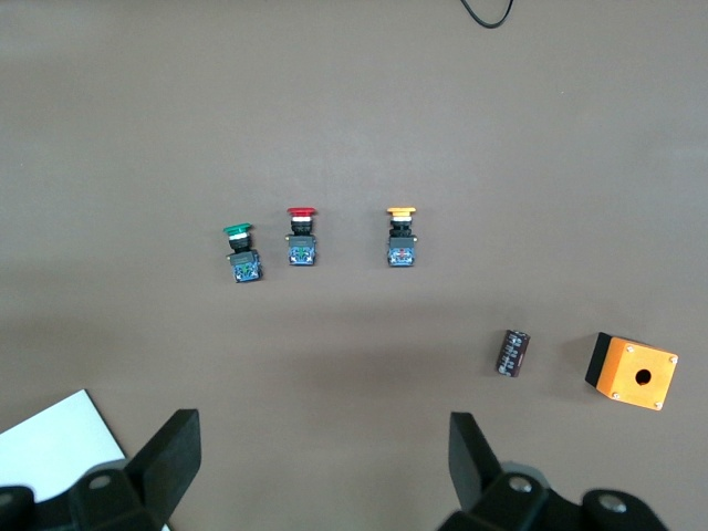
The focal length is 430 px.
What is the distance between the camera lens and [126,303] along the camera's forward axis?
0.623 meters

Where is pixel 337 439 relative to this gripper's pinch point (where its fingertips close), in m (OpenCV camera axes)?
(-0.017, 0.198, 0.473)

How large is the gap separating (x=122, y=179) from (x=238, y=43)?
9.90 inches

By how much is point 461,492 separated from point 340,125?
0.535 meters

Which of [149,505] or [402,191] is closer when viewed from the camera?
[149,505]

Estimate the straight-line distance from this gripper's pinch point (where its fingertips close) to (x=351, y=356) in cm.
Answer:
46.6

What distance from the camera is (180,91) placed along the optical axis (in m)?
0.591

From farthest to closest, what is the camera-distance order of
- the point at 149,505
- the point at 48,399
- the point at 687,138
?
the point at 48,399
the point at 687,138
the point at 149,505

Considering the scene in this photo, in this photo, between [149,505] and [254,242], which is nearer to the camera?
[149,505]

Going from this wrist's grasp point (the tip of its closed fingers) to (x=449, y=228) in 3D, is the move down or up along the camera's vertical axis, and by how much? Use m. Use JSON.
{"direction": "up", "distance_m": 0.114}

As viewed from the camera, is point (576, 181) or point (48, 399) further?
point (48, 399)

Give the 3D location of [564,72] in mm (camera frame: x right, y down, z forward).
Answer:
(284, -266, 579)

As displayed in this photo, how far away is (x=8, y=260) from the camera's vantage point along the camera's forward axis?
620 millimetres

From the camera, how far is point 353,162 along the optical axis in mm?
597

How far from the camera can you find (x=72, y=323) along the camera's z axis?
62.8cm

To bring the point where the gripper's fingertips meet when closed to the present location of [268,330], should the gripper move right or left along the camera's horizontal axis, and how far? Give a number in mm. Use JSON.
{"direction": "left", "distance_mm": 118}

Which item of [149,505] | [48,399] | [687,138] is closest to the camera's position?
[149,505]

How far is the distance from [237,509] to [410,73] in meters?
0.690

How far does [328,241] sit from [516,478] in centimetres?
51.7

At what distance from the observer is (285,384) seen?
0.631 m

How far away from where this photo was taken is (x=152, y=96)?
0.593m

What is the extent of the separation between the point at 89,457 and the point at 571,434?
688 millimetres

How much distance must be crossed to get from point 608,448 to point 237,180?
670 millimetres

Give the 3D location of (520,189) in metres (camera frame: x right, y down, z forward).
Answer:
(0.229, -0.108, 0.596)

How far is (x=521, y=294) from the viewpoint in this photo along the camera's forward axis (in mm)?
611

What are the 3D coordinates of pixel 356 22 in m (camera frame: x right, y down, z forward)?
(0.000, -0.332, 0.578)

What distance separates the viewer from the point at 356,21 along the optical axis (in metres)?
0.578
